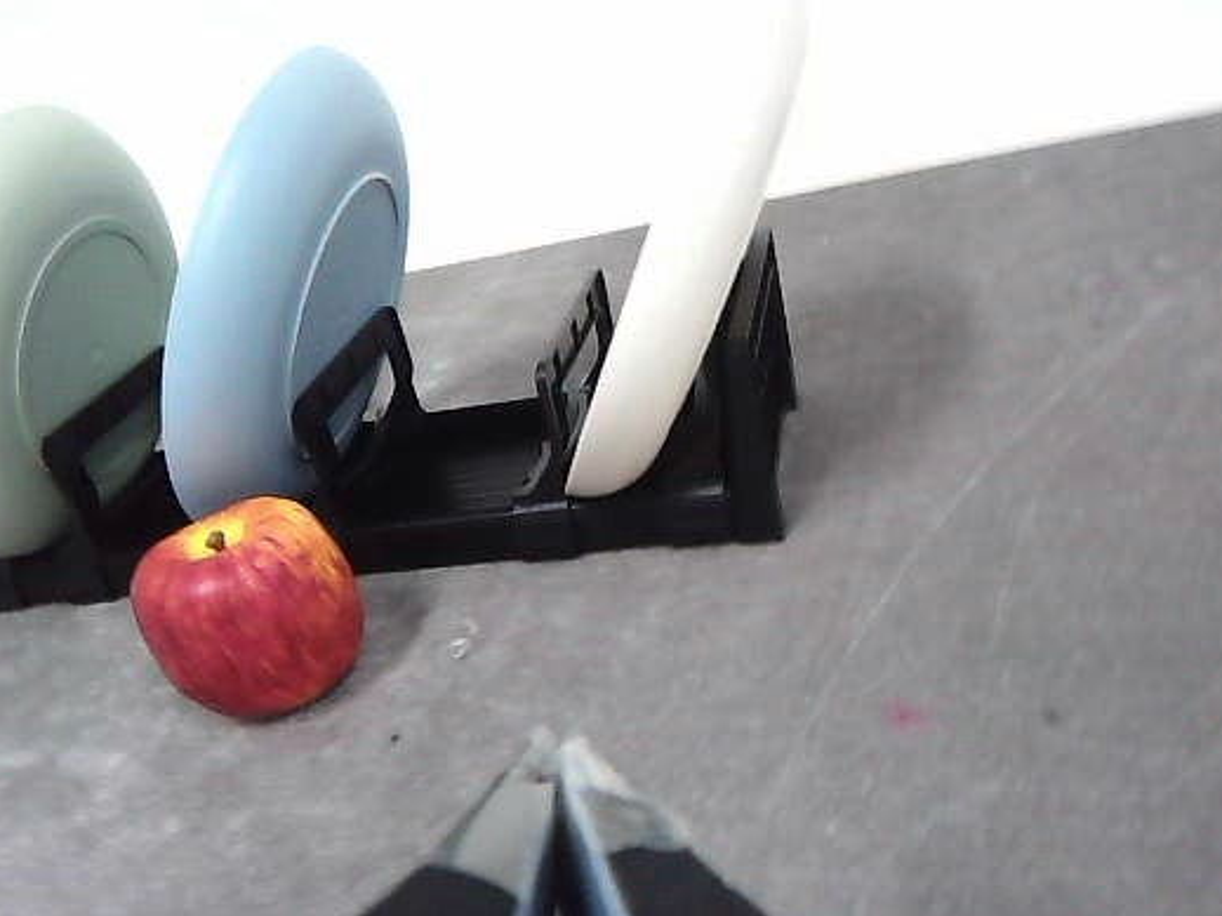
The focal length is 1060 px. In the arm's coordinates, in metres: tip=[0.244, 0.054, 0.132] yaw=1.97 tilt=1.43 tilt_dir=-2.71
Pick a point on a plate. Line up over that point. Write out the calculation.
Plate: pixel (36, 264)
Spot straight below the gripper: below the picture
Offset right in the picture ~ -0.202 m
Offset up in the picture ~ 0.312 m
Picture right, in the arm's axes = (cos(yaw), sin(yaw)) = (cos(1.97), sin(1.97)) = (-0.389, 0.921)
Picture up, in the arm's axes = (-sin(yaw), cos(yaw)) = (-0.921, -0.389)
Move = offset right * picture right + offset up * picture up = -0.202 * (-0.389, 0.921) + 0.312 * (-0.921, -0.389) = (-0.209, -0.307) m
New position = tip + move = (0.244, 0.054) + (-0.209, -0.307) = (0.035, -0.253) m
Distance to move = sqrt((-0.209)**2 + (-0.307)**2) = 0.371 m
Already lined up (within 0.02 m)? 0.371 >= 0.02, so no
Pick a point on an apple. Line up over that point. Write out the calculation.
Apple: pixel (246, 599)
Spot straight below the gripper: below the picture
Offset right in the picture ~ -0.118 m
Offset up in the picture ~ 0.186 m
Picture right, in the arm's axes = (cos(yaw), sin(yaw)) = (cos(1.97), sin(1.97)) = (-0.389, 0.921)
Picture up, in the arm's axes = (-sin(yaw), cos(yaw)) = (-0.921, -0.389)
Move = offset right * picture right + offset up * picture up = -0.118 * (-0.389, 0.921) + 0.186 * (-0.921, -0.389) = (-0.125, -0.181) m
New position = tip + move = (0.244, 0.054) + (-0.125, -0.181) = (0.119, -0.127) m
Distance to move = sqrt((-0.125)**2 + (-0.181)**2) = 0.220 m
Already lined up (within 0.02 m)? 0.220 >= 0.02, so no
